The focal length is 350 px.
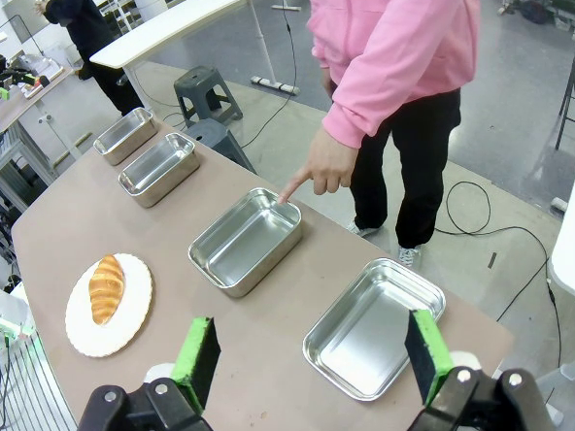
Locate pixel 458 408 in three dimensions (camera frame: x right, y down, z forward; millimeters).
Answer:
(44, 50, 73)

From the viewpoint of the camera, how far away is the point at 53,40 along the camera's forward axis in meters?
4.700

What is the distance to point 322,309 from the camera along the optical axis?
516 millimetres

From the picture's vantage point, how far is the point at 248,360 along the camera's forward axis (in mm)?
491

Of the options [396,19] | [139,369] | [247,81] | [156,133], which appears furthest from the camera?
[247,81]

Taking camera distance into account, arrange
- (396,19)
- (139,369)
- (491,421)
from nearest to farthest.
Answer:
(491,421)
(396,19)
(139,369)

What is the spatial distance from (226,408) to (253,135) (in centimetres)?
210.6

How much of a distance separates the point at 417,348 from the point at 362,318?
1.293 ft

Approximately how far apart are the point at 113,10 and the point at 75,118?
2.015 m

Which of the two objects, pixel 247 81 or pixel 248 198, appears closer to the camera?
pixel 248 198

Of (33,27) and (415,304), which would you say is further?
(33,27)

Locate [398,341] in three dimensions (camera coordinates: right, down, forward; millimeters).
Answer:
(158, 178, 457)

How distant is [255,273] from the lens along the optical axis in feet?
1.769

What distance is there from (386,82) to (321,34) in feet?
1.109

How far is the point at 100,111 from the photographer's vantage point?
10.794 ft

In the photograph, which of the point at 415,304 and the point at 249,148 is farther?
the point at 249,148

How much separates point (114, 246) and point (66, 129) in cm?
346.7

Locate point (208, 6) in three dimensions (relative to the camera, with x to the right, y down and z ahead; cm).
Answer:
(-46.2, -121.6, 174.0)

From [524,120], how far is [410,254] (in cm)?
133.3

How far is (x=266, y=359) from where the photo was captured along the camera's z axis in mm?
486

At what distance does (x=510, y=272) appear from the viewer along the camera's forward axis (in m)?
1.319

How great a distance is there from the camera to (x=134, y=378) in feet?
1.657

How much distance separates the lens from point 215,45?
11.997 ft
